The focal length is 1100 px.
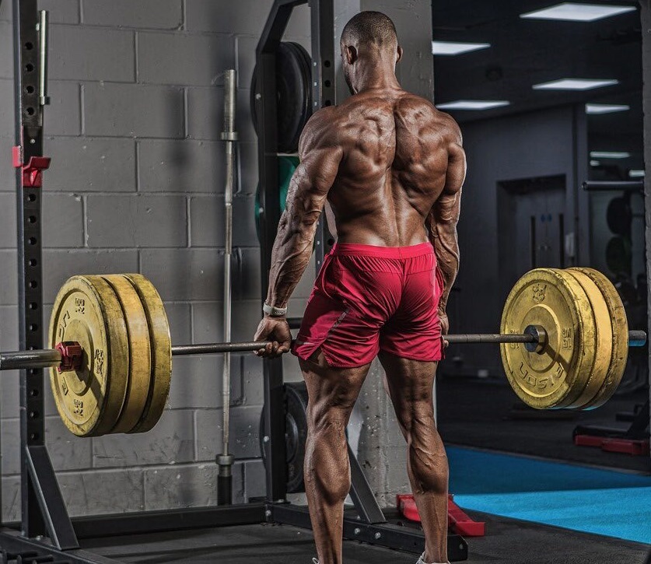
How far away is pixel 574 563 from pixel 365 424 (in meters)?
1.08

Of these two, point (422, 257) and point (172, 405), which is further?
point (172, 405)

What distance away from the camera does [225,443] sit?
13.5ft

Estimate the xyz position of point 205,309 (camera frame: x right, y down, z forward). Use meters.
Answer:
(-0.45, 0.10, 4.16)

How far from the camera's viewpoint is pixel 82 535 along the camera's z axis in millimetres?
3680

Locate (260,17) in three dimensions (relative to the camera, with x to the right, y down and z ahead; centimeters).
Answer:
(-25, -103, 425)

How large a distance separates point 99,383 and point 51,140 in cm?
148

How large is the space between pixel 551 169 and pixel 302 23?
21.9ft

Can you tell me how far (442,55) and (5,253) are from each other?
5.64 m

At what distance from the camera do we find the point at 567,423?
6.95m

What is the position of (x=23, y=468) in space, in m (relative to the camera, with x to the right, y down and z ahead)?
(-0.94, 0.58, 3.41)

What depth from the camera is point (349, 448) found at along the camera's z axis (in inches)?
147

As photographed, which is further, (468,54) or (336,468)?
(468,54)

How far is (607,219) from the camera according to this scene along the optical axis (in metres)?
9.67

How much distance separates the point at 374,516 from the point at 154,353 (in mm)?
1231

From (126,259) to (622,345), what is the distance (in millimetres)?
1827

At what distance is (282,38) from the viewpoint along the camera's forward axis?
431 cm

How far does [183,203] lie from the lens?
412cm

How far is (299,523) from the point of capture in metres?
3.81

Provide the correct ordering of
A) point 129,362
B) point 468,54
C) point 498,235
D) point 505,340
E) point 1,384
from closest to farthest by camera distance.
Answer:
1. point 129,362
2. point 505,340
3. point 1,384
4. point 468,54
5. point 498,235

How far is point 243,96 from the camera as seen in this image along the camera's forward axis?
4234 millimetres

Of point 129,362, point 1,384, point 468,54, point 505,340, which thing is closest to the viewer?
point 129,362

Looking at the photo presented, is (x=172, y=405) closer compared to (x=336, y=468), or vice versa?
(x=336, y=468)
